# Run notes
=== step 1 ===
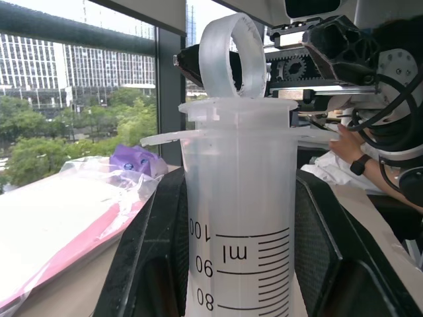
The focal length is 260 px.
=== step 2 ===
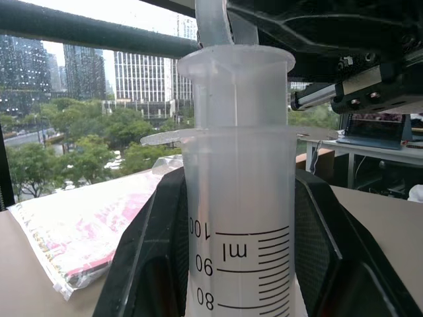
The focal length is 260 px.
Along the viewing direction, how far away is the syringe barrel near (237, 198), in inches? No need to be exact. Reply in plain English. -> Relative to the camera, the syringe barrel near (237, 198) sits at a depth of 3 inches.
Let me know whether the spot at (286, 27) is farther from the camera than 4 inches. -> No.
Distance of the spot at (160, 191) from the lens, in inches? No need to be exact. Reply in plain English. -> Seen from the camera, the spot at (160, 191) lies at a depth of 3 inches.
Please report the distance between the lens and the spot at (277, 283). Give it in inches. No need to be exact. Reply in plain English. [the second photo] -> Measured from the camera, the spot at (277, 283) is 3 inches away.
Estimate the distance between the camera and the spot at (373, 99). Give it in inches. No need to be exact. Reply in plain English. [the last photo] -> The spot at (373, 99) has a depth from the camera of 5 inches.
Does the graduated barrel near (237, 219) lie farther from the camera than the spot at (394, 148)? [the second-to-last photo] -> No.
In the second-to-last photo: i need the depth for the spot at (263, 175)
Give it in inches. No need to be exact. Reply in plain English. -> Along the camera's viewing axis, the spot at (263, 175) is 3 inches out.
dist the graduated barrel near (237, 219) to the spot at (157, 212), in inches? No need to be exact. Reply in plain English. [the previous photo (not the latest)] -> Measured point to point, the graduated barrel near (237, 219) and the spot at (157, 212) are 1 inch apart.
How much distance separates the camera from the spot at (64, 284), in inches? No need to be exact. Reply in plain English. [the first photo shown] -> From where the picture was taken, the spot at (64, 284) is about 11 inches away.
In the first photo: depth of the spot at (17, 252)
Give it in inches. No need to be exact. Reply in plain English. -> The depth at the spot at (17, 252) is 12 inches.
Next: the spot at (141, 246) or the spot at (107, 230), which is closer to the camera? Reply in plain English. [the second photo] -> Depth-wise, of the spot at (141, 246) and the spot at (107, 230), the nearer is the spot at (141, 246).
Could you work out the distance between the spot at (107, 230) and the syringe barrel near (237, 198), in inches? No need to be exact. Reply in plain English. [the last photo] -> In the real scene, the spot at (107, 230) and the syringe barrel near (237, 198) are separated by 13 inches, point to point.
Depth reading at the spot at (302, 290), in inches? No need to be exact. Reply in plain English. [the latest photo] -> The spot at (302, 290) sits 3 inches from the camera.
